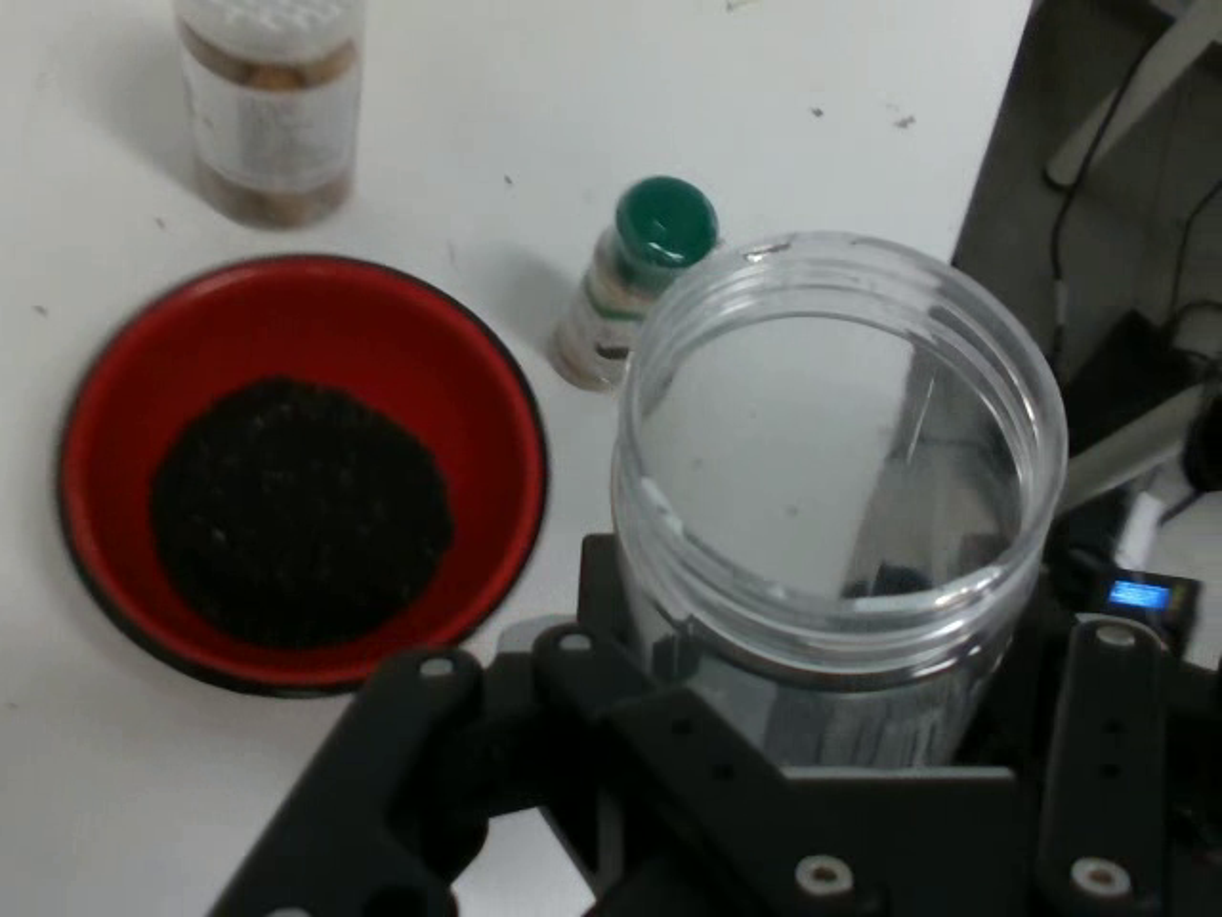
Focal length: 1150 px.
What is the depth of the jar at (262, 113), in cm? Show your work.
Physical span ≈ 5.7 cm
Opposite edges: (191, 113), (358, 113)
Apparent span = 358 − 191 = 167 px
Distance = focal length × physical span ÷ apparent span = 1150 × 5.7 ÷ 167 = 39.3 cm
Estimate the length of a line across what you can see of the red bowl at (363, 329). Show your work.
Physical span ≈ 15.2 cm
Opposite edges: (82, 572), (519, 370)
Apparent span = √((519 − 82)² + (572 − 370)²) = 481 px
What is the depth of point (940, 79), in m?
0.595
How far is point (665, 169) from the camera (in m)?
0.530
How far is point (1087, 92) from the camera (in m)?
1.385
